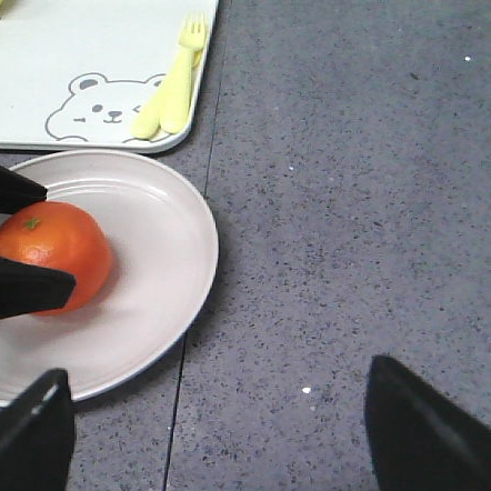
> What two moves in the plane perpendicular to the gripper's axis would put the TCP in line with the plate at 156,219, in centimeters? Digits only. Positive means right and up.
-4.7, -4.2
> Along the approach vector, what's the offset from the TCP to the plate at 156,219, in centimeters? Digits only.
27.3
